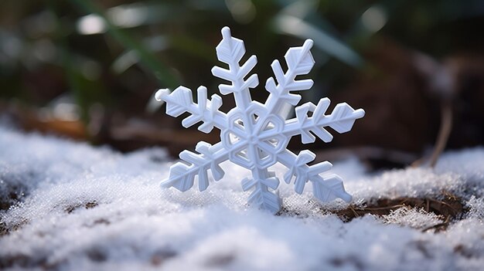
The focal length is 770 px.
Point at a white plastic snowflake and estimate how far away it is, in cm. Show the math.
Position in the image: (259, 127)
Edge pixels: (155, 96), (350, 129)
Size in the image = √((350 - 155)² + (129 - 96)²) = 198 px
Actual size ≈ 7.8 cm
Depth = focal length × actual size / size in the image = 770 × 7.8 / 198 = 30.3 cm
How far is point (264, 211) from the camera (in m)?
0.30
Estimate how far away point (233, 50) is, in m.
0.30
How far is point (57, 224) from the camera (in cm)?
29.0
